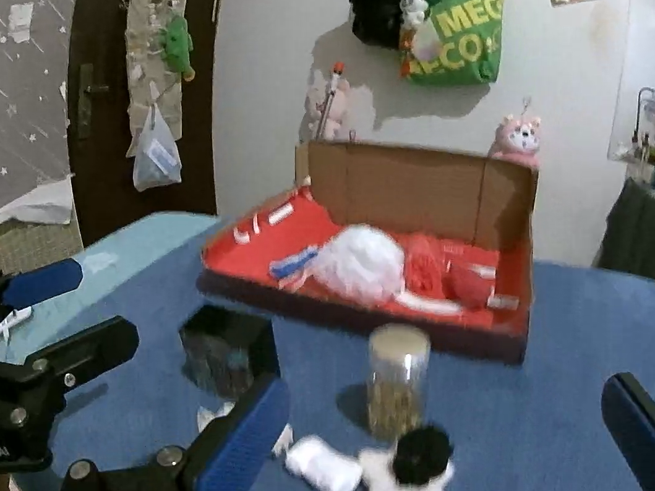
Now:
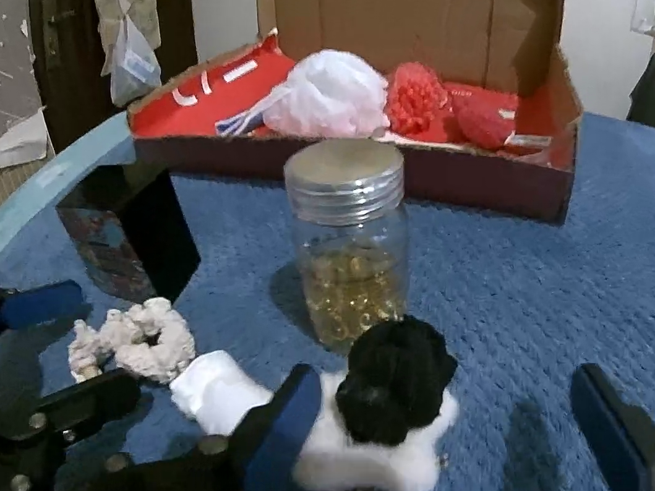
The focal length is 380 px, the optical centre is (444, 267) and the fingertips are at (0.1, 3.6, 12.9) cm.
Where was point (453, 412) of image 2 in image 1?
[451, 473]
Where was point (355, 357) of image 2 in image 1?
[401, 442]
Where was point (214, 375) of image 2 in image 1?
[315, 449]
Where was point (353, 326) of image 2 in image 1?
[396, 427]
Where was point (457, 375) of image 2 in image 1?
[453, 453]
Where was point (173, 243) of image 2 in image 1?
[270, 367]
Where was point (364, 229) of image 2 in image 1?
[409, 379]
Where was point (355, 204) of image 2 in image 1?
[405, 367]
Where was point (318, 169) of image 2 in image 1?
[385, 345]
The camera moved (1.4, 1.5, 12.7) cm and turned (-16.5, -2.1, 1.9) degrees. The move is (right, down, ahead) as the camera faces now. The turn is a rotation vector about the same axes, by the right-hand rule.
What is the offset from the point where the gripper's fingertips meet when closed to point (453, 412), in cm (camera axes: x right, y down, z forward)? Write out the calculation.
Match in image 1: (451, 473)
Lens distortion: too large to triangulate
Depth by eye ~ 12.8 cm
Right of the camera ~ 0.3 cm
Down from the camera ~ 5.2 cm
From the fingertips = (right, down, depth) - fingertips = (0.3, 5.2, 12.8) - (0.1, 3.6, 12.9) = (0.2, 1.6, -0.1) cm
Between the fingers? maybe
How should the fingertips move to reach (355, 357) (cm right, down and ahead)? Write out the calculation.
Match in image 1: (401, 442)
Lens distortion: noticeable, but triangulation still works here
Corrected for the turn = (401, 442) rotated by (16.5, 2.1, -1.9) degrees = (422, 323)
Disparity in x = 422 - 355 = 67 px
Pixels from centre = 422 - 444 = -22 px
Depth = (focal length * move right - pixels from centre * move ahead) / disparity = (380 * 1.4 - (-22) * 12.7) / 67 = (532 - (-279.4)) / 67 = 811.4 / 67 = 12.1 cm
Right of the camera = (x - centre x) * depth / focal length = (355 - 444) * 12.1 / 380 = -2.8 cm
Down from the camera = (y - centre y) * depth / focal length = (357 - 267) * 12.1 / 380 = 2.9 cm
From the fingertips = (right, down, depth) - fingertips = (-2.8, 2.9, 12.1) - (0.1, 3.6, 12.9) = (-2.9, -0.7, -0.8) cm
Between the fingers? maybe
